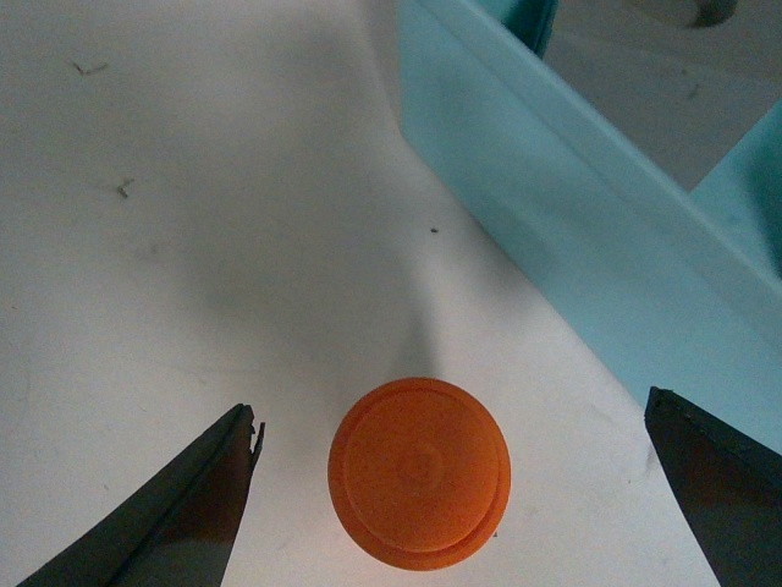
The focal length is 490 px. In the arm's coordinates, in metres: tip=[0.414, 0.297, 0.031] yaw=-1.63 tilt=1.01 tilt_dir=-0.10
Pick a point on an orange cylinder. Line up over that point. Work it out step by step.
Orange cylinder: at (420, 470)
Where the gripper would land: (416, 432)
Error right in the picture ~ 0.002 m
Error up in the picture ~ -0.009 m
Picture right, in the arm's axes = (cos(yaw), sin(yaw)) = (cos(-1.63), sin(-1.63)) = (-0.059, -0.998)
Picture up, in the arm's axes = (-sin(yaw), cos(yaw)) = (0.998, -0.059)
Move = error right * picture right + error up * picture up = 0.002 * (-0.059, -0.998) + (-0.009) * (0.998, -0.059) = (-0.009, -0.001) m
New position = tip + move = (0.414, 0.297) + (-0.009, -0.001) = (0.405, 0.296) m
Length of the move = sqrt((-0.009)**2 + (-0.001)**2) = 0.009 m
Lined up before the move (within 0.02 m)? 0.009 < 0.02, so yes
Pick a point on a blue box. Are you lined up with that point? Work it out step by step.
Blue box: at (587, 243)
Where the gripper would land: (416, 432)
Error right in the picture ~ 0.066 m
Error up in the picture ~ 0.074 m
Picture right, in the arm's axes = (cos(yaw), sin(yaw)) = (cos(-1.63), sin(-1.63)) = (-0.059, -0.998)
Picture up, in the arm's axes = (-sin(yaw), cos(yaw)) = (0.998, -0.059)
Move = error right * picture right + error up * picture up = 0.066 * (-0.059, -0.998) + 0.074 * (0.998, -0.059) = (0.070, -0.070) m
New position = tip + move = (0.414, 0.297) + (0.070, -0.070) = (0.484, 0.227) m
Length of the move = sqrt(0.070**2 + (-0.070)**2) = 0.099 m
Lined up (within 0.02 m)? 0.099 >= 0.02, so no
